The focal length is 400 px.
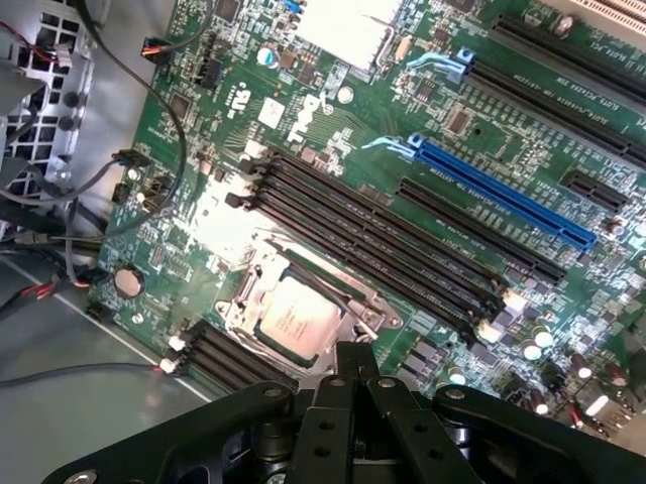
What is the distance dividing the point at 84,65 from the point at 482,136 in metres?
0.25

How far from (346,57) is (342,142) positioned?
0.04 m

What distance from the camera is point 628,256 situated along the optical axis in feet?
0.60

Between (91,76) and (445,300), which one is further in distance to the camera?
(91,76)

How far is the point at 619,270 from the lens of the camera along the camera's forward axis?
187mm

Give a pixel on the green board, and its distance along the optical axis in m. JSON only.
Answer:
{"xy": [333, 132], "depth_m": 0.208}

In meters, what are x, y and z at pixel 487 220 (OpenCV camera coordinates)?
(0.082, -0.013, 0.198)

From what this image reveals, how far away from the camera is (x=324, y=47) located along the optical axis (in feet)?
0.62

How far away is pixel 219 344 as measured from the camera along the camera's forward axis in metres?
0.26

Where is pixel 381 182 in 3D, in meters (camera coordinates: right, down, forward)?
(0.031, -0.034, 0.208)

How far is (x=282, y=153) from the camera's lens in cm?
21.3

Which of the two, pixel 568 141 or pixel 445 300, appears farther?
pixel 445 300

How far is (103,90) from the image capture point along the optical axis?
25.9cm

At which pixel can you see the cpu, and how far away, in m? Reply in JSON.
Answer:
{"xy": [295, 321], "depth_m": 0.235}

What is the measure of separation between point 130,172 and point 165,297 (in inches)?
3.34

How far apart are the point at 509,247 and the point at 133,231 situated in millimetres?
226

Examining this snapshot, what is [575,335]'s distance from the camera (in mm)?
200

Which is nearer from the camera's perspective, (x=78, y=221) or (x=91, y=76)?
(x=91, y=76)

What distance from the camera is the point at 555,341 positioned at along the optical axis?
0.20 meters
